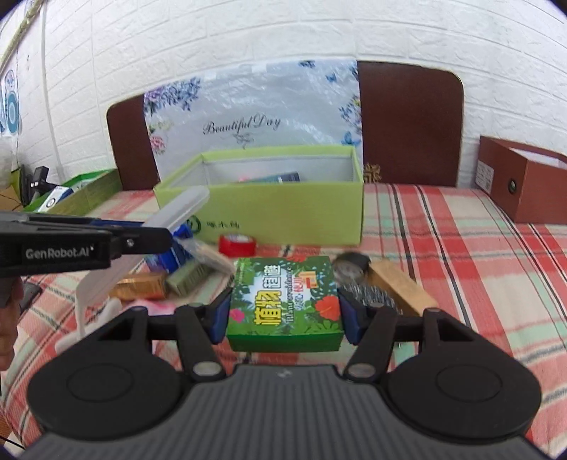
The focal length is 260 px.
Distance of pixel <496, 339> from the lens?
17.0 centimetres
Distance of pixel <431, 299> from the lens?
19.8 centimetres
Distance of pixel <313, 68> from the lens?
41.6 centimetres
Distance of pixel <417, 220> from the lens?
35.4 centimetres
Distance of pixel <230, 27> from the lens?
41.5 centimetres
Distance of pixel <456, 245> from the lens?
29.7 centimetres
